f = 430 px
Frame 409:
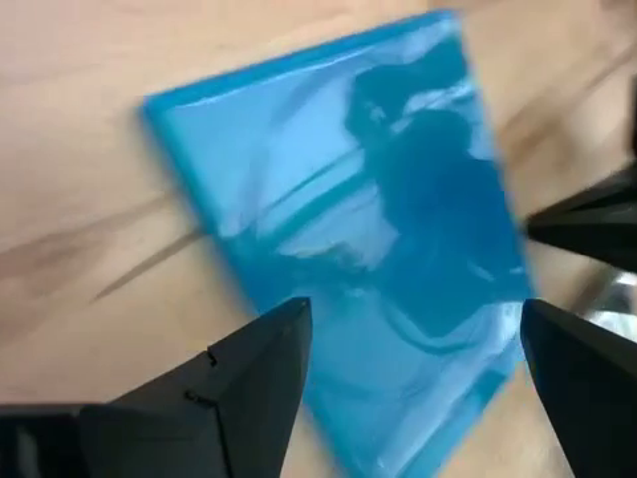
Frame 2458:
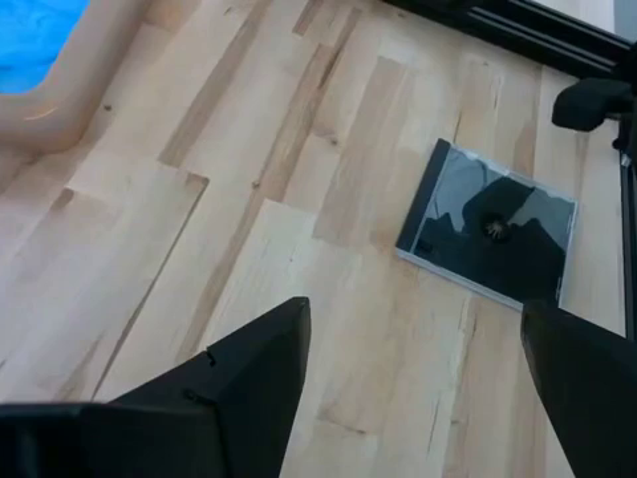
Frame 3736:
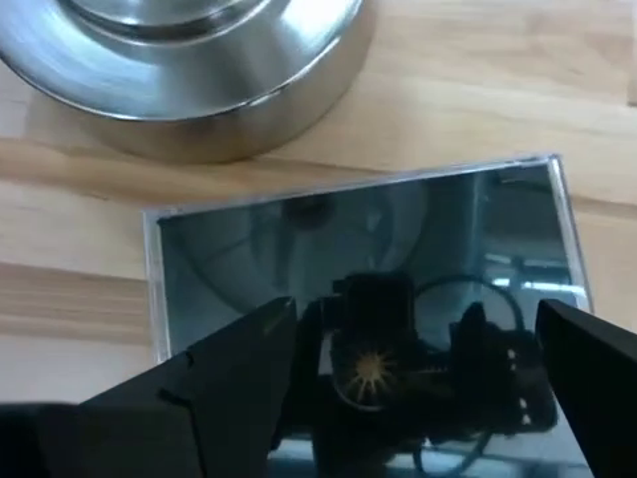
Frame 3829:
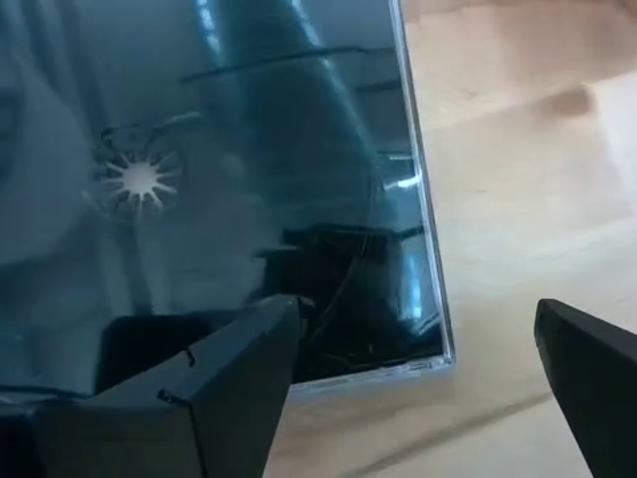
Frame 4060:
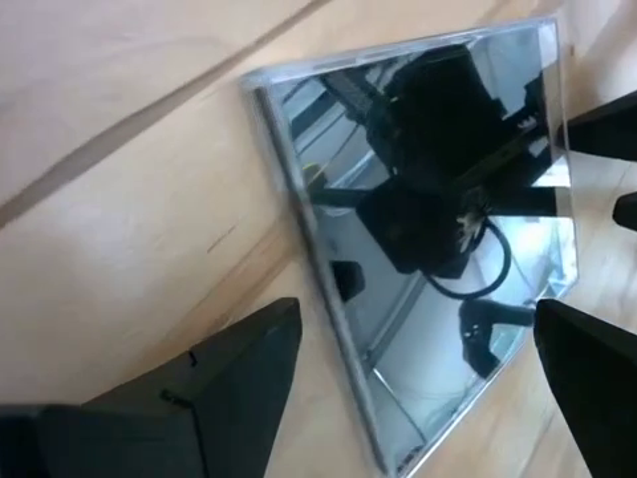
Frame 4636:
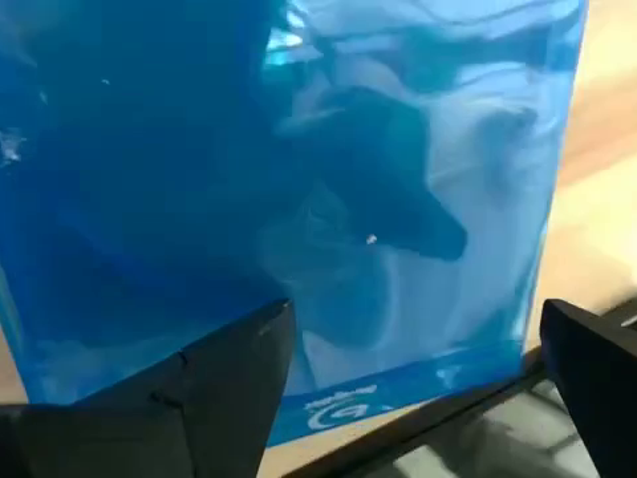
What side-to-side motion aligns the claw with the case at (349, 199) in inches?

Left 0.7in.

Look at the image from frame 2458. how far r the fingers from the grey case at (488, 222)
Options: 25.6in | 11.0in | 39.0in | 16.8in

11.0in

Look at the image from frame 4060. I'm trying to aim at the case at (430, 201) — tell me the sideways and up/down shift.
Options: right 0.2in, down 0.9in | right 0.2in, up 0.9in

right 0.2in, up 0.9in

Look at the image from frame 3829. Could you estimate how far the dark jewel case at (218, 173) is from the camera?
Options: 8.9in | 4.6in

4.6in

